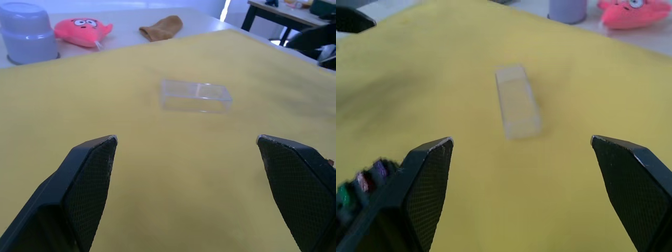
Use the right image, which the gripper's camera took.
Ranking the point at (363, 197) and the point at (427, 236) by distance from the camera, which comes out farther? the point at (363, 197)
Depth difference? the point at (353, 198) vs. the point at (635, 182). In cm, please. 9.0cm
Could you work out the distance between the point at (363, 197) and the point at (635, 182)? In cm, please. 18.1cm
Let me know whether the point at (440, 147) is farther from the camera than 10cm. no
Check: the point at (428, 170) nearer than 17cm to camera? yes
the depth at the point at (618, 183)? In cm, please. 8.0cm
